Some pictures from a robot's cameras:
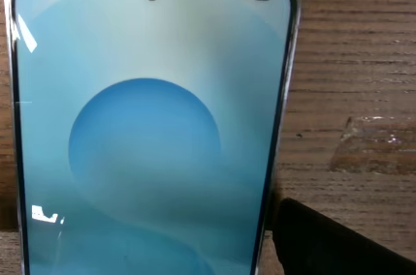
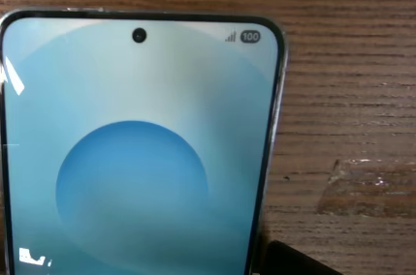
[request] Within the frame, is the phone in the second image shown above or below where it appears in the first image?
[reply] below
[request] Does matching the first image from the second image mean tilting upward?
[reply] no
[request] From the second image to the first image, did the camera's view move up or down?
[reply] down
